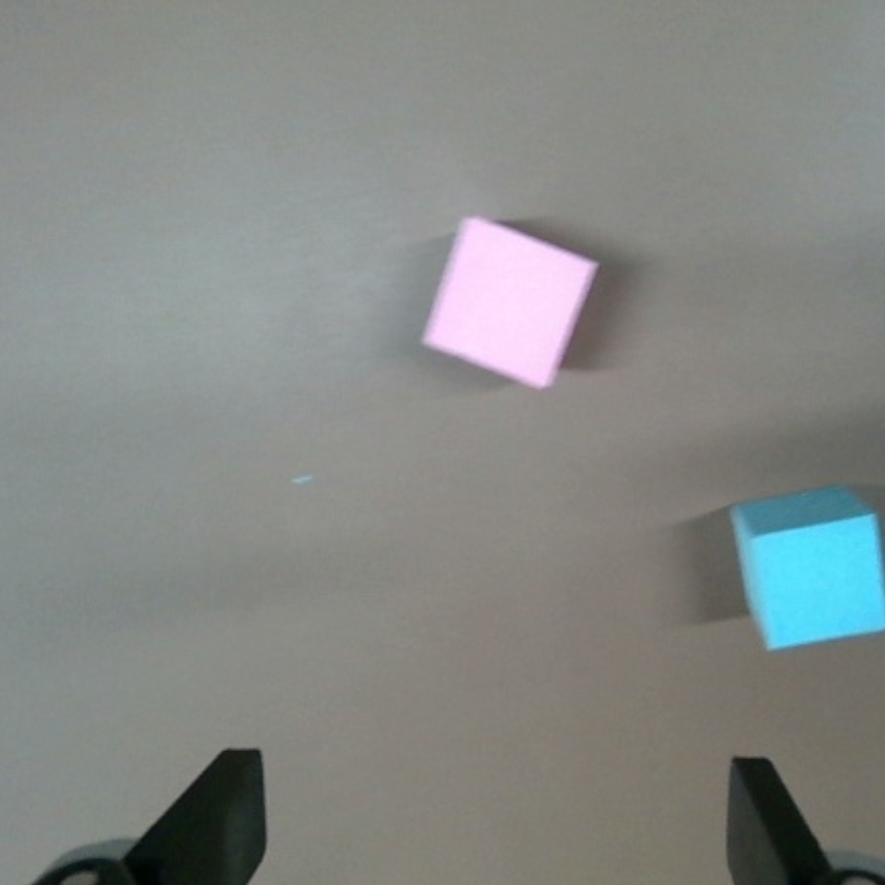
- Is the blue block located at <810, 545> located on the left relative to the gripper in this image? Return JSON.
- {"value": false}
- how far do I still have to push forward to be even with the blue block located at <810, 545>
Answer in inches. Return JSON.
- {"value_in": 8.6}
